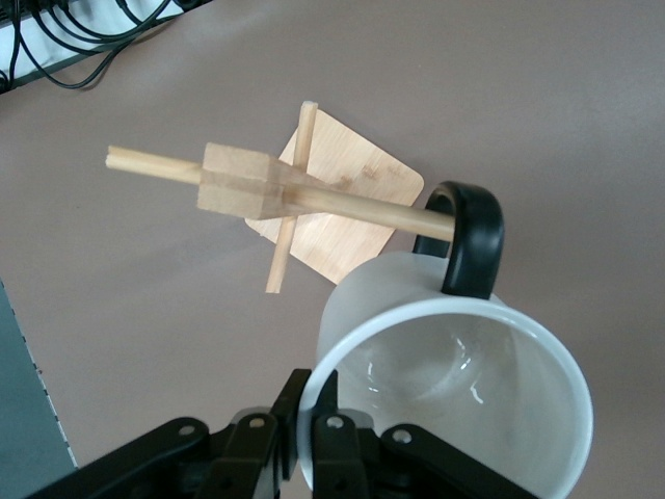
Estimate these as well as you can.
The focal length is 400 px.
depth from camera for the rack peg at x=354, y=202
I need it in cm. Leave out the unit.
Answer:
16.7
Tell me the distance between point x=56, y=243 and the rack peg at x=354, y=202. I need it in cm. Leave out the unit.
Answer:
52.3
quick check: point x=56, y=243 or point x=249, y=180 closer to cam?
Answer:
point x=249, y=180
